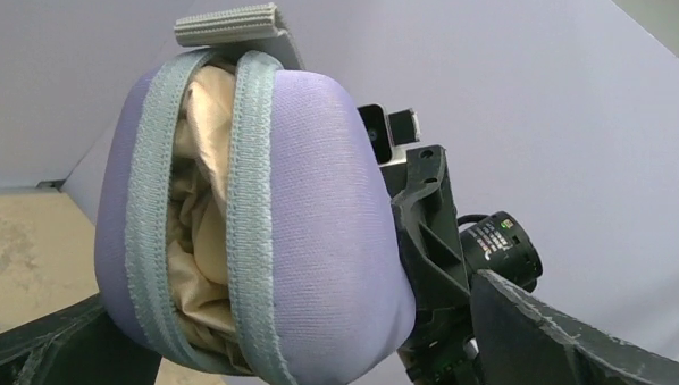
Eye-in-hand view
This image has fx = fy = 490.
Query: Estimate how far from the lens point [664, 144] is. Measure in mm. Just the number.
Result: 735
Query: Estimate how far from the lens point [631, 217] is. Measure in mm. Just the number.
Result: 751
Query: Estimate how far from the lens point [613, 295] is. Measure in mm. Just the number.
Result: 763
